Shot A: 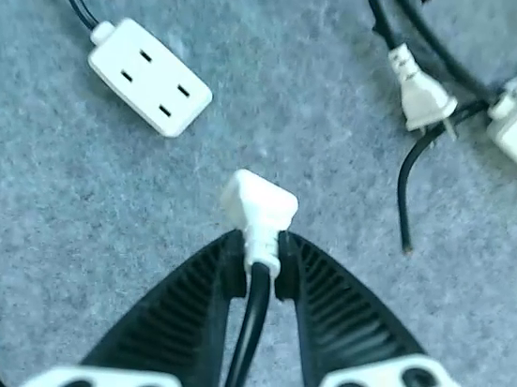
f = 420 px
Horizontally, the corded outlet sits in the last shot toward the left.
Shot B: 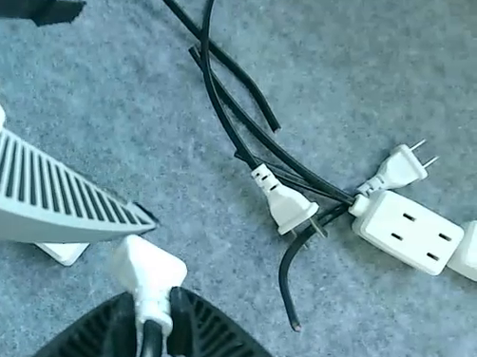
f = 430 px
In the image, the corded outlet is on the right.
